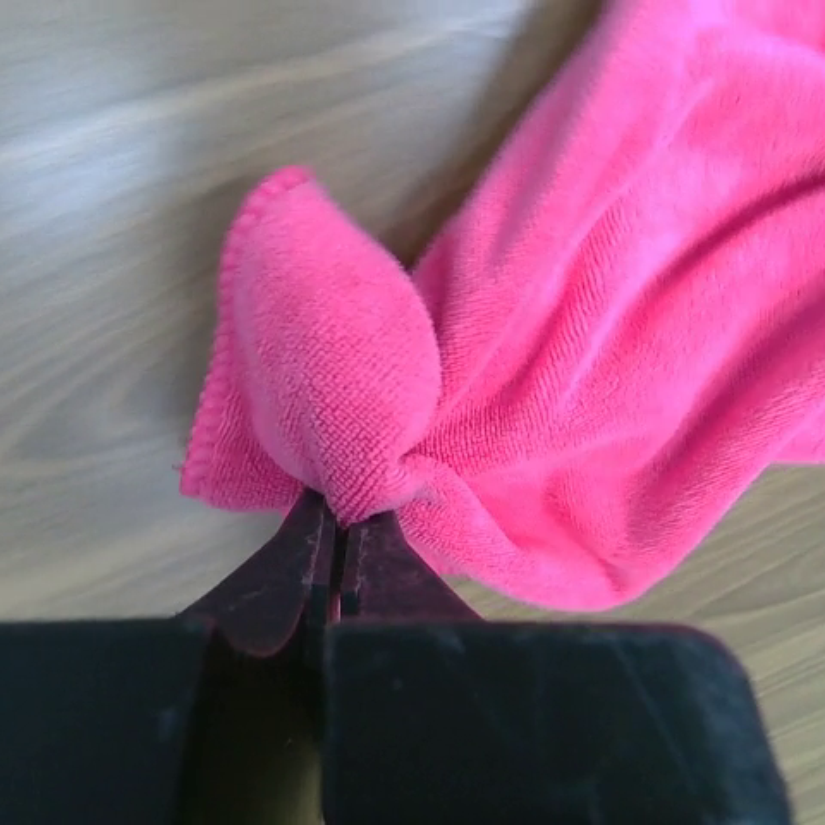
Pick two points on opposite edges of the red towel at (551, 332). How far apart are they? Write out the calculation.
True size ≈ 12.3 cm
Edges: (551, 85), (551, 605)
Size in pixels = 605 − 85 = 520 px
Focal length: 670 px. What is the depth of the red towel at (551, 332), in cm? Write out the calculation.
Distance = focal length × true size ÷ size in pixels = 670 × 12.3 ÷ 520 = 15.8 cm
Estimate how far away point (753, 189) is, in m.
0.162
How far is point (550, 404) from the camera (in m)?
0.159
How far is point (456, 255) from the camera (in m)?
0.147
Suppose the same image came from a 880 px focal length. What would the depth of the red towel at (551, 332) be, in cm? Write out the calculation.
Distance = focal length × true size ÷ size in pixels = 880 × 12.3 ÷ 520 = 20.8 cm
